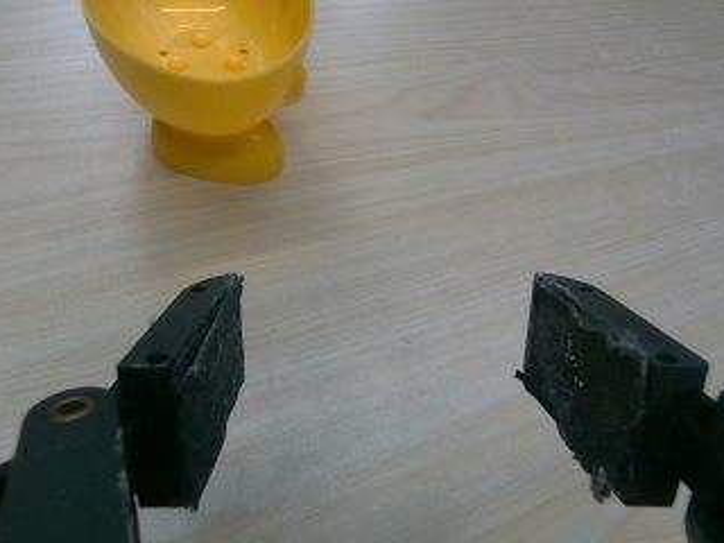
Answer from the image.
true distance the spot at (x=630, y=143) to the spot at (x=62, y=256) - 11 inches.
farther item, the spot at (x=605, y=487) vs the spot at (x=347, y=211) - The spot at (x=347, y=211).
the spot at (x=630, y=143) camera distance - 10 inches.
